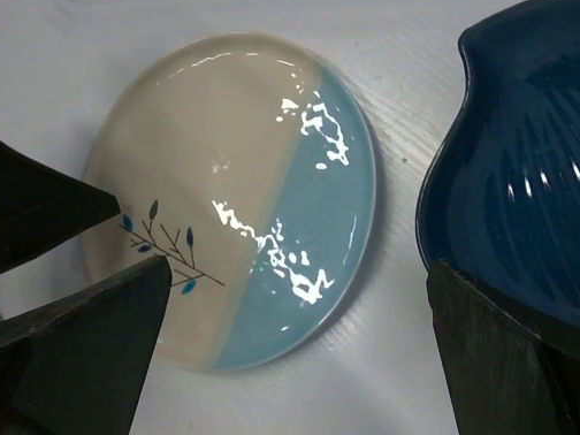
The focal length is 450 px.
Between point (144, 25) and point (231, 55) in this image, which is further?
point (144, 25)

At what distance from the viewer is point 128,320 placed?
0.12 m

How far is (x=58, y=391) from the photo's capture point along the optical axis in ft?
0.29

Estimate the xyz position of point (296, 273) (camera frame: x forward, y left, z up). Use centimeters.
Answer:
(26.2, -0.4, -3.2)

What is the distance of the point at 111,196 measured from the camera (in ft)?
0.96

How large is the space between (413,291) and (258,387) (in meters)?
0.11

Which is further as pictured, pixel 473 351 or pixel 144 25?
pixel 144 25

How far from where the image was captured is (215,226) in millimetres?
288

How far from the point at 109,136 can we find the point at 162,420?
0.20 metres

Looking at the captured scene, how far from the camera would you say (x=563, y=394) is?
0.07 m

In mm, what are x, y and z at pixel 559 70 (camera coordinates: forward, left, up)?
(192, -120, 65)

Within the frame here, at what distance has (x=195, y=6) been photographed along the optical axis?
1.038 feet

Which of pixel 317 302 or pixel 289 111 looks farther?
pixel 289 111

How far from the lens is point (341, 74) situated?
0.27 meters

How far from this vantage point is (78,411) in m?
0.10

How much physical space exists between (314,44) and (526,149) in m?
0.14

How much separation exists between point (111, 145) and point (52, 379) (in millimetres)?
271
